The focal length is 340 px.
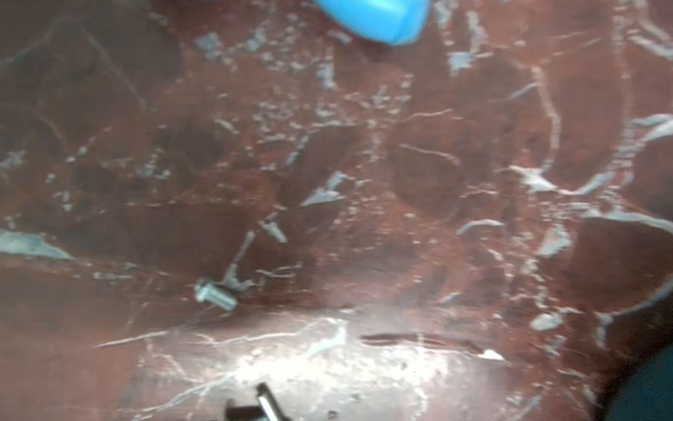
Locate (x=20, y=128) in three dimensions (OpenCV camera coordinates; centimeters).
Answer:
(-9.5, -2.3, 9.9)

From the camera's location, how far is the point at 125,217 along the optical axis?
108 millimetres

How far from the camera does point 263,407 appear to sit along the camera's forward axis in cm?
12.2

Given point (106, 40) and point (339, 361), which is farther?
point (339, 361)

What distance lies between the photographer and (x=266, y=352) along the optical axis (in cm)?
12.3

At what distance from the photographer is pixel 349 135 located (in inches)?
4.72

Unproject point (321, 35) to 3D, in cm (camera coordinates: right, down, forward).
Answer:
(-0.5, -5.1, 11.4)

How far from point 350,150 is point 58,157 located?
9.3cm

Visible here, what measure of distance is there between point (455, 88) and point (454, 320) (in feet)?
0.266

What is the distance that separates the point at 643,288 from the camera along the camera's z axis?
0.506 ft

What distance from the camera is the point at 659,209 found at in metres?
0.150

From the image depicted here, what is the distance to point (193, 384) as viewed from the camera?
4.69 inches

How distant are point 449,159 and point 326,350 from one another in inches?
3.14

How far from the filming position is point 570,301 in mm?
148

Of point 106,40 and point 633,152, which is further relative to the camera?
point 633,152

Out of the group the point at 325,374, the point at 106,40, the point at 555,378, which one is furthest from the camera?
the point at 555,378

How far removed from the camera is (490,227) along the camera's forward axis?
13.6 centimetres

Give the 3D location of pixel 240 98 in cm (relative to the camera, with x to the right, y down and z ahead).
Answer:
(-3.1, -3.3, 11.1)

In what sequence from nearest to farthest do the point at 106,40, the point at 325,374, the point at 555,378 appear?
the point at 106,40 → the point at 325,374 → the point at 555,378

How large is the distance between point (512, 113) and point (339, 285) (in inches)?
3.30

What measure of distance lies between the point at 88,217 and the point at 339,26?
0.324 feet

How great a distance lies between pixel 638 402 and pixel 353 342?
11.8cm

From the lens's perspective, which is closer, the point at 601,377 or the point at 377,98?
the point at 377,98
